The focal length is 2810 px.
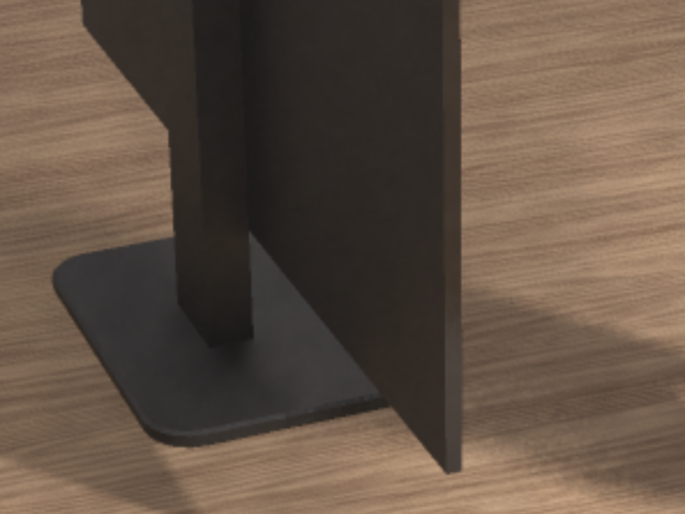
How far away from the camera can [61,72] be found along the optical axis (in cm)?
186.6

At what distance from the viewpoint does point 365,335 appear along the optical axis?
1.331 m

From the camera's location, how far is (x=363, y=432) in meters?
1.437

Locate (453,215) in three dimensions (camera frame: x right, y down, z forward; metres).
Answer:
(0.047, -0.018, 1.202)

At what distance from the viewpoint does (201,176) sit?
145.5 cm

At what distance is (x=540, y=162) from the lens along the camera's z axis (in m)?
1.724

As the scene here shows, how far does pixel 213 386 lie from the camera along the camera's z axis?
1.463m

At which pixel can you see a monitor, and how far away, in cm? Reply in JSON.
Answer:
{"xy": [277, 61], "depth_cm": 138.3}

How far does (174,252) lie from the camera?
1.603 m

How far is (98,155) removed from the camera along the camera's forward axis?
1.747m
